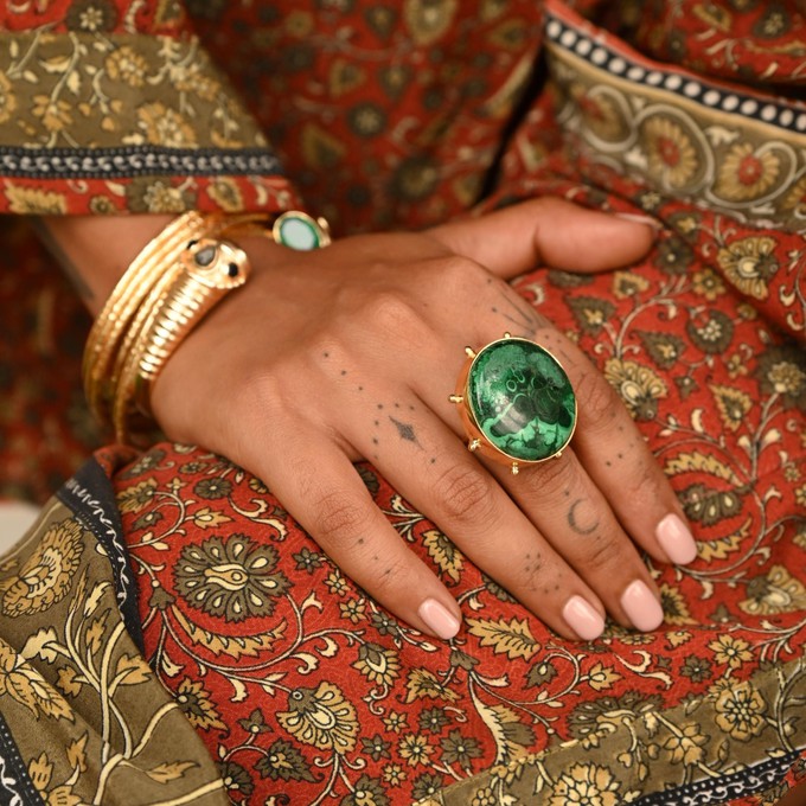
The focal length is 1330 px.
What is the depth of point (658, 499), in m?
0.30
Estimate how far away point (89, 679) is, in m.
0.26
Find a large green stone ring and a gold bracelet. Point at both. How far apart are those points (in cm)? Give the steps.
Large green stone ring: pixel (516, 402), depth ≈ 28.4 cm
Gold bracelet: pixel (172, 304), depth ≈ 32.1 cm
Gap across the image ≈ 8.4 cm
Depth gap = 32.1 - 28.4 = 3.7 cm
Distance = sqrt(gap across the image^2 + depth gap^2) = sqrt(8.4^2 + 3.7^2) = 9.2 cm
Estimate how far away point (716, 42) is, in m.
0.32
